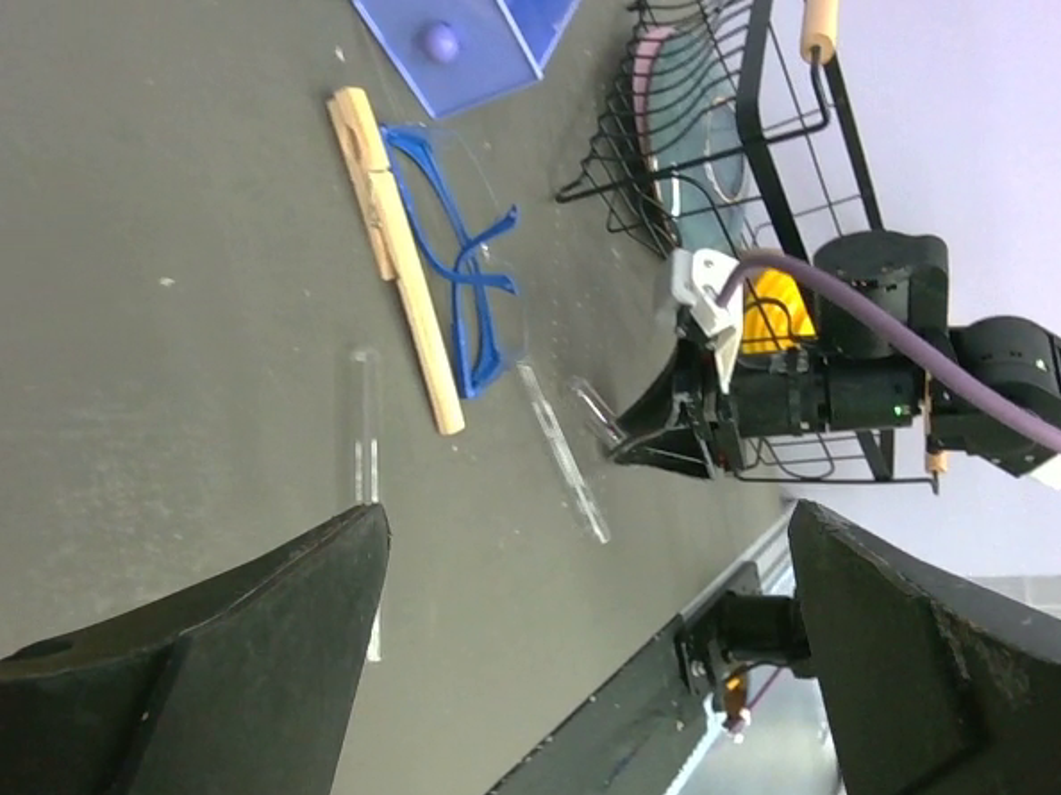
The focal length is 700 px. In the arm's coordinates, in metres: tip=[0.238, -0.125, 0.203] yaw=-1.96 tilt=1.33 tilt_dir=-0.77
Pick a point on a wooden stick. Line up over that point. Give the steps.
Wooden stick: at (350, 115)
Going straight down, the gripper lands at: (157, 556)
Error right in the picture ~ 0.047 m
Error up in the picture ~ 0.210 m
Picture right, in the arm's axes = (cos(yaw), sin(yaw)) = (cos(-1.96), sin(-1.96)) = (-0.379, -0.925)
Picture up, in the arm's axes = (-sin(yaw), cos(yaw)) = (0.925, -0.379)
Move = error right * picture right + error up * picture up = 0.047 * (-0.379, -0.925) + 0.210 * (0.925, -0.379) = (0.176, -0.123) m
Target = tip + move = (0.238, -0.125) + (0.176, -0.123) = (0.414, -0.248) m
Length of the move = sqrt(0.176**2 + (-0.123)**2) = 0.215 m
Lined up before the move (within 0.02 m)? 0.215 >= 0.02, so no
